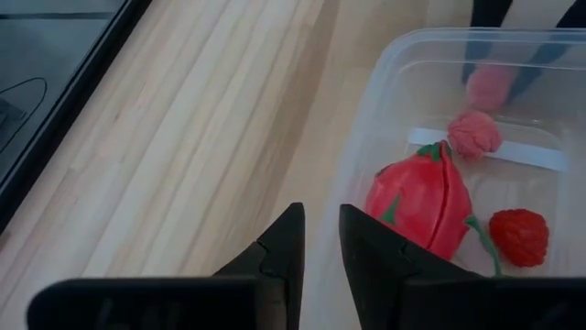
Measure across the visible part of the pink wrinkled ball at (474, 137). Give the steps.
Actual size ≈ 2.8 cm
Endpoints: (463, 112), (482, 156)
Apparent size = √((482 - 463)² + (156 - 112)²) = 48 px
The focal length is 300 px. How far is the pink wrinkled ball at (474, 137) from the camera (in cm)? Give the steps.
Depth = focal length · actual size / apparent size = 300 · 2.8 / 48 = 17.5 cm
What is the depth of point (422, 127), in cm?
20.2
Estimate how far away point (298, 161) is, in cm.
22.1
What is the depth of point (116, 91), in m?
0.333
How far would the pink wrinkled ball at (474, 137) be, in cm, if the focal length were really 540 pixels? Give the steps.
Depth = focal length · actual size / apparent size = 540 · 2.8 / 48 = 31.5 cm
